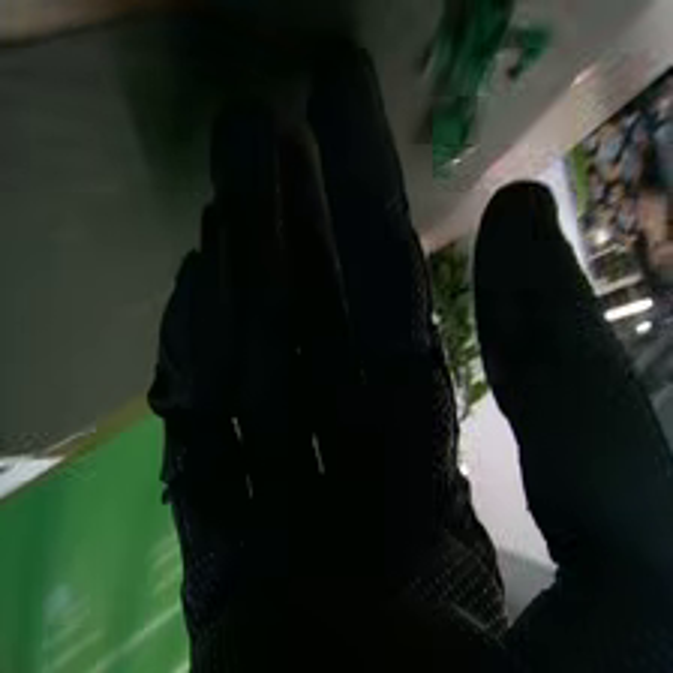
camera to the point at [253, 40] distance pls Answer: 3.9 in.
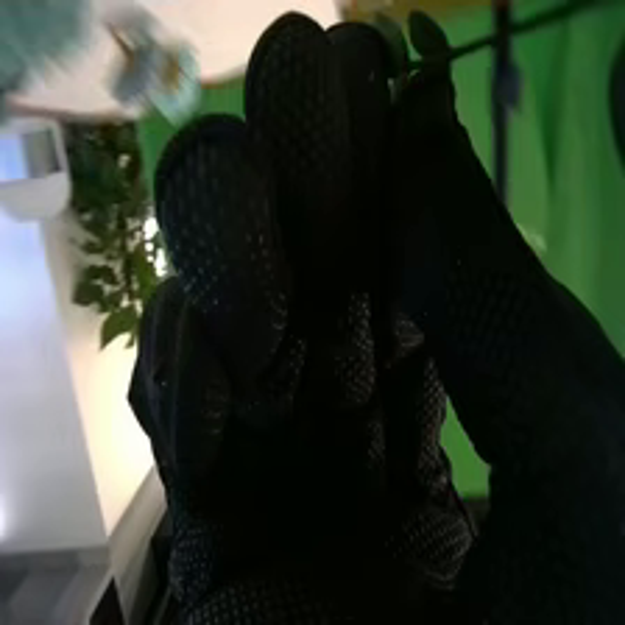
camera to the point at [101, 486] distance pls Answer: 111.7 in.
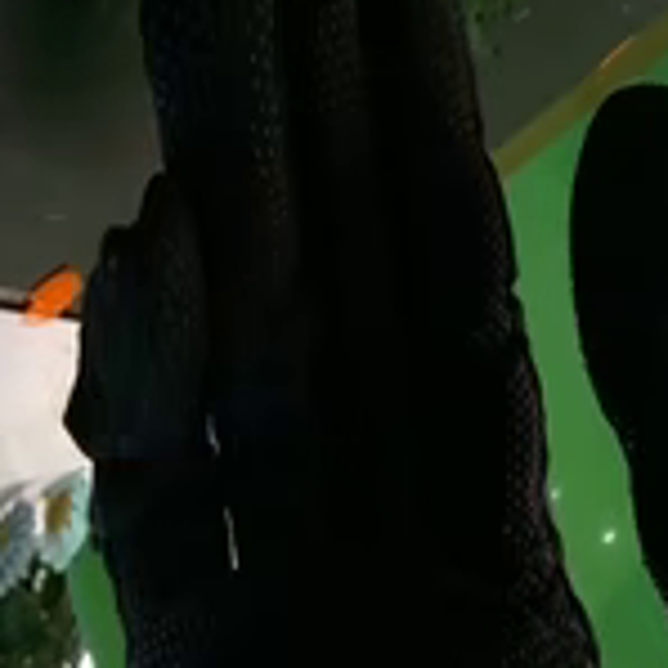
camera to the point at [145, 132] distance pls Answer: 5.1 in.
